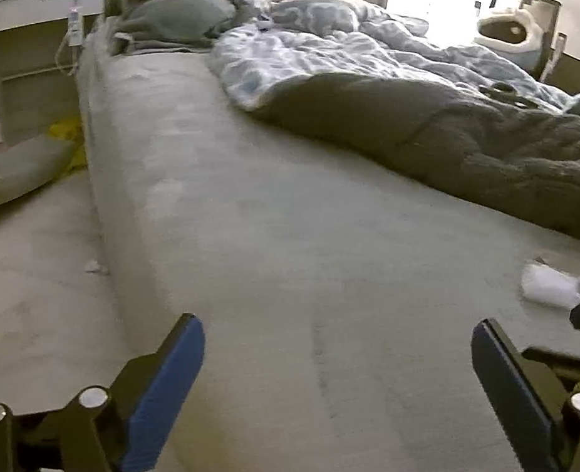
depth at pixel (54, 189) (meters):
1.124
pixel (214, 103) camera distance (meters):
0.623
range to pixel (91, 258) (meters):
0.900
further back: pixel (563, 177) or pixel (139, 457):
pixel (563, 177)
3D dist pixel (91, 258) to pixel (188, 93) (meters):
0.515
range pixel (139, 457) to pixel (207, 21) (meters):
1.206
